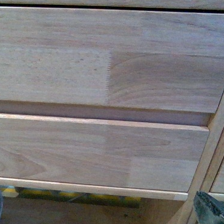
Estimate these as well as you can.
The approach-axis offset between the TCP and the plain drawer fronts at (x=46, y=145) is 28.9 cm.
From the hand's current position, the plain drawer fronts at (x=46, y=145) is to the left.
